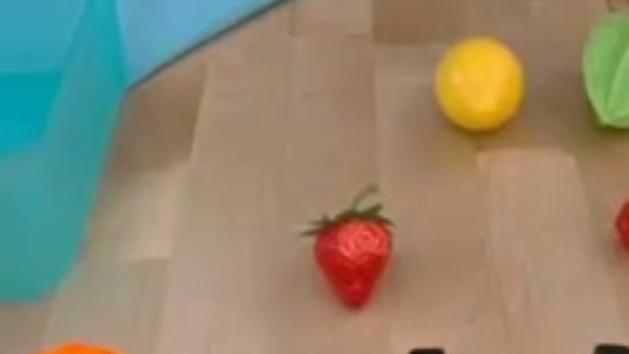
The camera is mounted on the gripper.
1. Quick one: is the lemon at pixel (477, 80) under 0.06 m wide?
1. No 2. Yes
2
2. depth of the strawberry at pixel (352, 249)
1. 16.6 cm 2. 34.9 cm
2
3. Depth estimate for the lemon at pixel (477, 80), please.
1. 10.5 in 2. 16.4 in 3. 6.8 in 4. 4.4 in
2
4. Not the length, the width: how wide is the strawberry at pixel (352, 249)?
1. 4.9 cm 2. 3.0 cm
2
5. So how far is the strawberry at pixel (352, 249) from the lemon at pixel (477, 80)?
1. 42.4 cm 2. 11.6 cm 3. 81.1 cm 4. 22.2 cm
2
